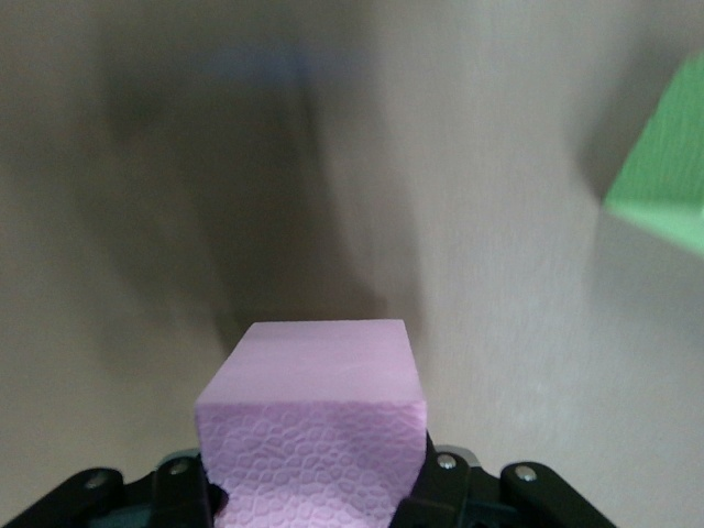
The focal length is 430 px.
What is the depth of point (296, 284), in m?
0.190
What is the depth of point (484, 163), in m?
0.176
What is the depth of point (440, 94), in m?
0.174
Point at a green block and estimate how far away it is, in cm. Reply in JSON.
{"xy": [656, 193], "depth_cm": 14.2}
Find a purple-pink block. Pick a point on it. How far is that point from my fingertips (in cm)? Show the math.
Where the fingertips would meet: pixel (326, 420), depth: about 16.4 cm
Purple-pink block: pixel (311, 415), depth: about 10.3 cm
Forward = object depth - fingertip depth = 10.3 - 16.4 = -6.1 cm
Right of the fingertips: about 0.0 cm
Down from the fingertips: about -2.4 cm
Distance = sqrt(forward^2 + right^2 + down^2) = sqrt((-6.1)^2 + 0.0^2 + (-2.4)^2) = 6.6 cm
